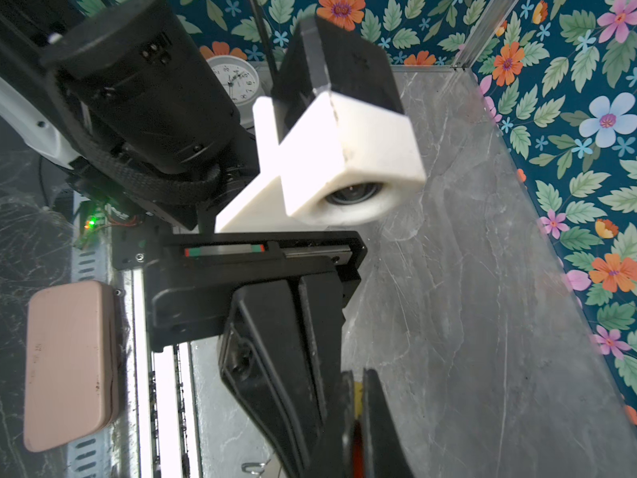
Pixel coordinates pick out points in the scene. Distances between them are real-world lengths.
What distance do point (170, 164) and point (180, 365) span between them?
0.326 meters

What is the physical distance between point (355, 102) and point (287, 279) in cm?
7.4

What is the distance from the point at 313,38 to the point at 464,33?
82.0 cm

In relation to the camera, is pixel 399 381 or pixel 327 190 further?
pixel 399 381

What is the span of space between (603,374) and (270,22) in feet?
3.074

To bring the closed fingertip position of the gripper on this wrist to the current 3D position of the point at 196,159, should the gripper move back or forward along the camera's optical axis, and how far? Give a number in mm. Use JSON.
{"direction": "forward", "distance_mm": 61}

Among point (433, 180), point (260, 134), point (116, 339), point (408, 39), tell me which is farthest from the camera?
point (408, 39)

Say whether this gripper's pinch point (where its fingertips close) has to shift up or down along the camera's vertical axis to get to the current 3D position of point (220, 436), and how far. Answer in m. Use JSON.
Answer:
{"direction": "down", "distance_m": 0.188}

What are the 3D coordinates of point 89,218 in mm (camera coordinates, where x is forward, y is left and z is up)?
(424, 312, 27)

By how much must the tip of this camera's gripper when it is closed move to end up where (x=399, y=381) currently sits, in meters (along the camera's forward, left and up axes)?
(0.317, -0.116, -0.162)

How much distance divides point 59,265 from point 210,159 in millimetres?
375

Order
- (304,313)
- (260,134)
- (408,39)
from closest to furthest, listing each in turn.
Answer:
(260,134) → (304,313) → (408,39)

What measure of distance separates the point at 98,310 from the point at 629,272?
0.839 metres

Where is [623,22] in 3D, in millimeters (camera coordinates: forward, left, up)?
(371, -515, 344)

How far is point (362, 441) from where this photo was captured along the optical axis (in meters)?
0.066

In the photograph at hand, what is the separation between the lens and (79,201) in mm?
434

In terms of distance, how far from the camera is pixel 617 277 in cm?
43.9

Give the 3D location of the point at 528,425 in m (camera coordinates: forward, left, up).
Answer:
(0.413, -0.354, -0.295)

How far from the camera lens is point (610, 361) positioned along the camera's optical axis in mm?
472

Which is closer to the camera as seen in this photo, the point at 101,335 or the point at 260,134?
the point at 260,134

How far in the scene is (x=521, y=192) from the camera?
0.558m

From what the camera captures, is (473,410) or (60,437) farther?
(473,410)

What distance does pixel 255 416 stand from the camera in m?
0.121

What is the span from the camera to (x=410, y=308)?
449 mm

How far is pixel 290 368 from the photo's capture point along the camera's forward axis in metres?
0.101

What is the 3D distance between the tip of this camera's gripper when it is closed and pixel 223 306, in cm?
5.7

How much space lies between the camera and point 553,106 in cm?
49.7
